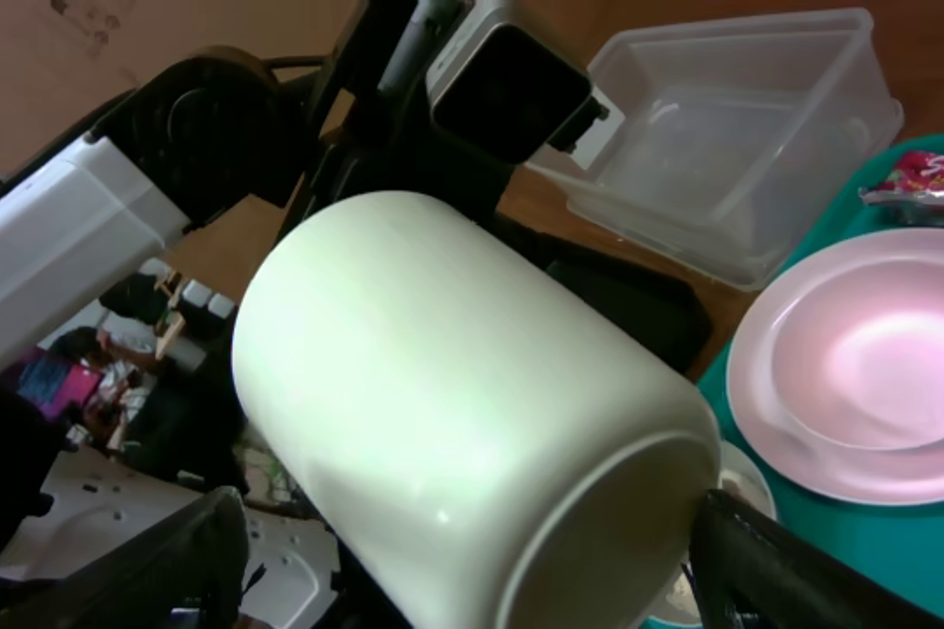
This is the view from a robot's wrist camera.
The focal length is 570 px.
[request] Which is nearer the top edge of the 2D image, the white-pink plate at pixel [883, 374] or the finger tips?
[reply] The white-pink plate at pixel [883, 374].
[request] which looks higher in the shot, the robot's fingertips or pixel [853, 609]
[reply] The robot's fingertips.
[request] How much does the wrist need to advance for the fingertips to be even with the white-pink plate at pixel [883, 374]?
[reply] Approx. 231 mm.
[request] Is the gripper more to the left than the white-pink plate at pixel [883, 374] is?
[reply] Yes.
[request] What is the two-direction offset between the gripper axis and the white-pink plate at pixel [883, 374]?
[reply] Right 256 mm, down 109 mm.
